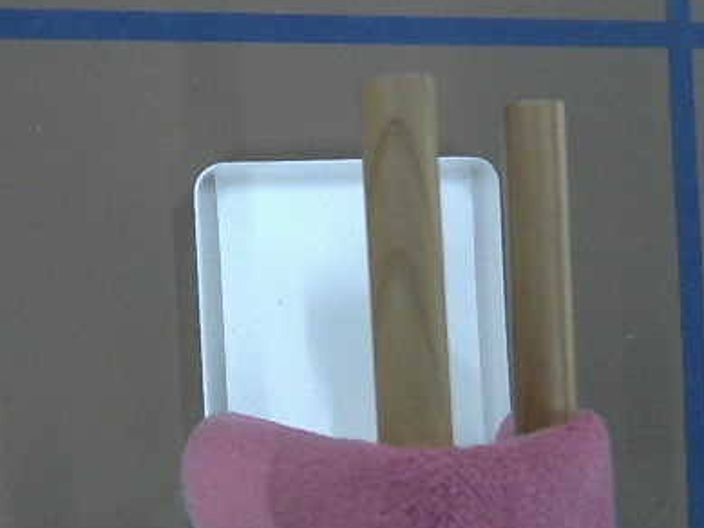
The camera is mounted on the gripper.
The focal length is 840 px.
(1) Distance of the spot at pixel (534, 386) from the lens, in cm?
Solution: Estimated at 19.6 cm.
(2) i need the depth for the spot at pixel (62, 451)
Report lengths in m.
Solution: 0.275 m or so.
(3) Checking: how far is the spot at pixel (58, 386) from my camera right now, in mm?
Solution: 275 mm from the camera.
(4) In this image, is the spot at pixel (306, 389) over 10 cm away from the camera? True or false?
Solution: true
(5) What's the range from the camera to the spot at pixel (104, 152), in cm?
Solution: It's about 27.9 cm away.
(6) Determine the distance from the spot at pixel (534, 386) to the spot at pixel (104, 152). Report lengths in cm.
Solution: That's roughly 16.4 cm.
